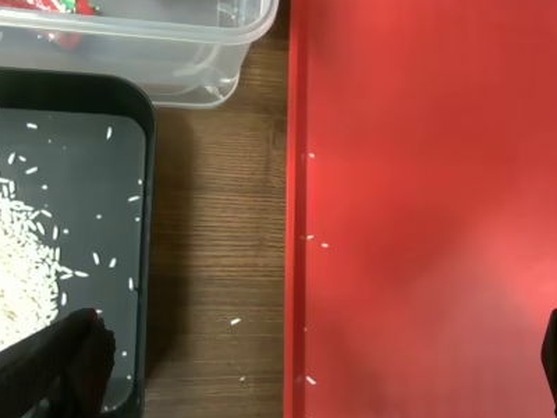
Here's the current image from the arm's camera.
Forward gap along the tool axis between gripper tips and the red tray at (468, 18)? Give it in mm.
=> 285
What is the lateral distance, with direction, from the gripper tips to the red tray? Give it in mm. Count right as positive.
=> 106
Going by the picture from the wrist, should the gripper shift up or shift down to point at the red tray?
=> up
